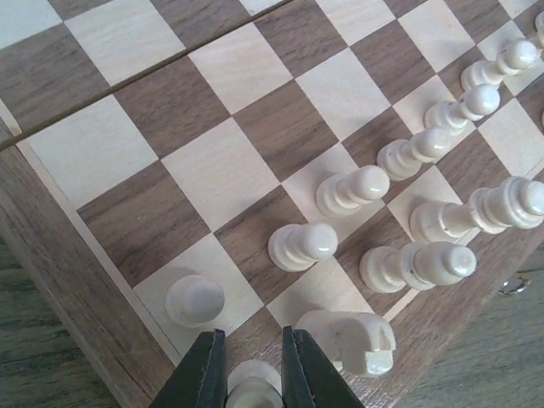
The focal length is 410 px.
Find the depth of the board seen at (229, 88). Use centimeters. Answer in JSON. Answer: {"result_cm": 14.9}
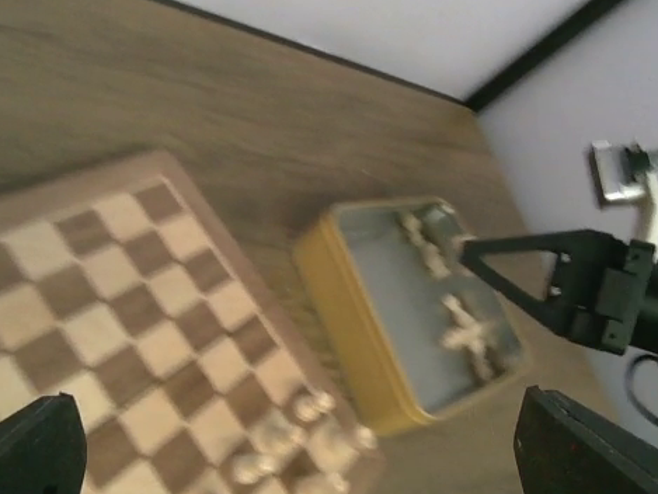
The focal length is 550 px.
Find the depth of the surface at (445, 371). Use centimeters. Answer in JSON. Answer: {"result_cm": 53.3}
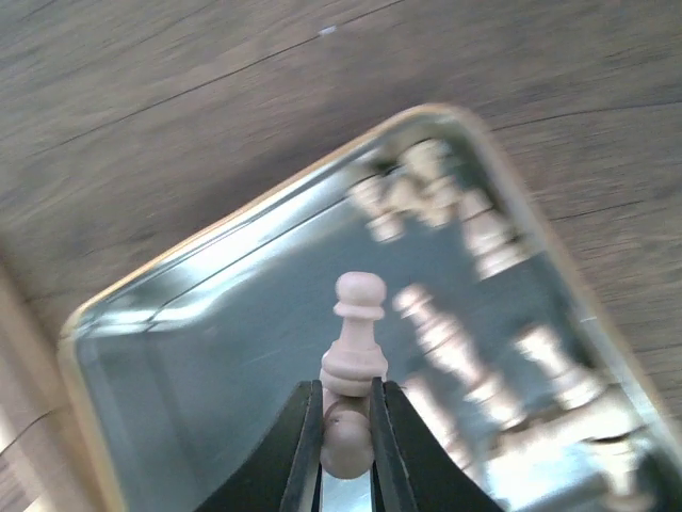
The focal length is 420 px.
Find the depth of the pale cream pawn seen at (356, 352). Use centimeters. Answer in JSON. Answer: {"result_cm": 9.4}
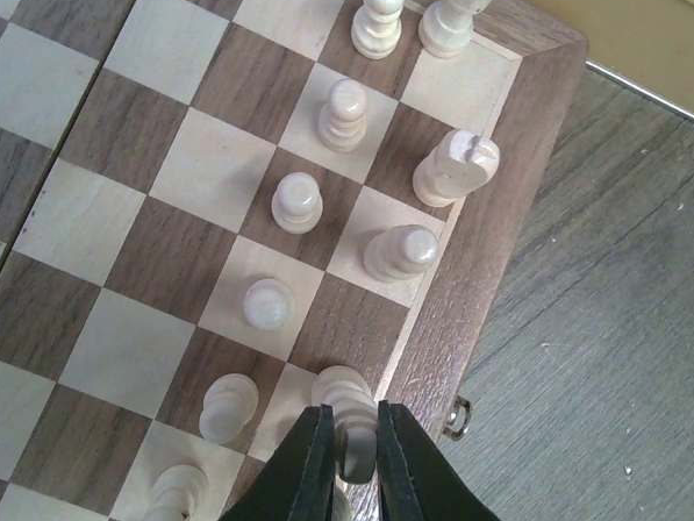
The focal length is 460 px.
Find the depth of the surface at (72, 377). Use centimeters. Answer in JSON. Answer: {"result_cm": 13.4}
